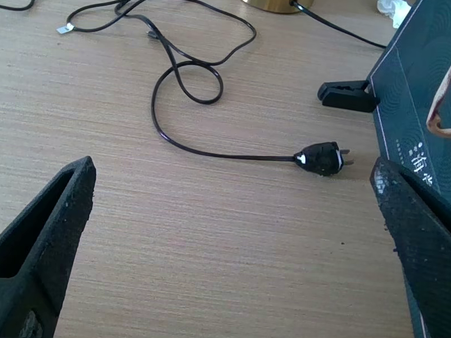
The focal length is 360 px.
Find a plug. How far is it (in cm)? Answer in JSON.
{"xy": [319, 158], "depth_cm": 36.5}
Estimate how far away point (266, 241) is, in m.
0.32
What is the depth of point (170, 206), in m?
0.33
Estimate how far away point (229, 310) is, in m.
0.28
